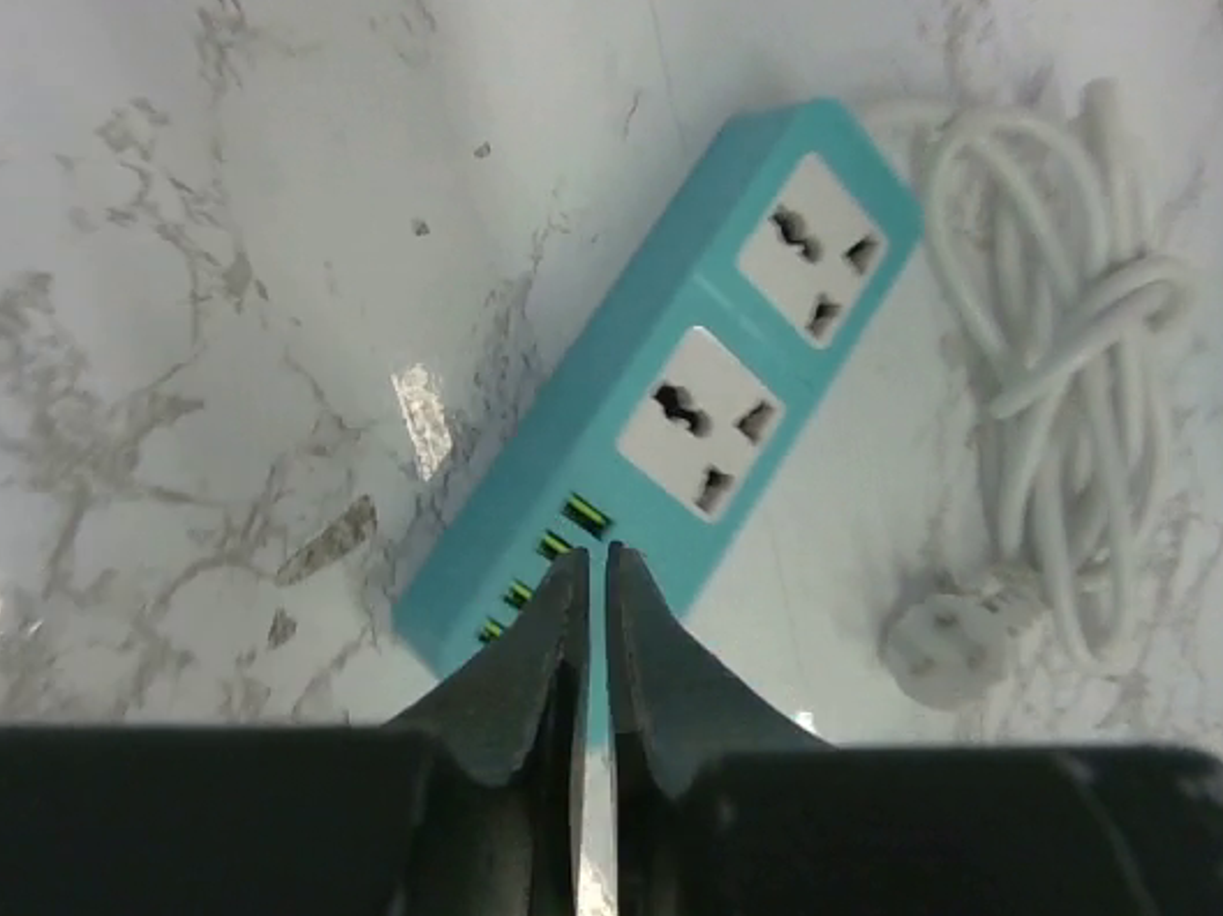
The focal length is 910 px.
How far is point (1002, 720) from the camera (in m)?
0.32
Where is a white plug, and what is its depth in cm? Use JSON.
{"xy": [953, 641], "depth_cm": 26.7}
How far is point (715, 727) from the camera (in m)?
0.08
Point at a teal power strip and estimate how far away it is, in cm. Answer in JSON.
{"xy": [680, 396], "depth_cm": 20.0}
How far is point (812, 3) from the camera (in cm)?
23.6
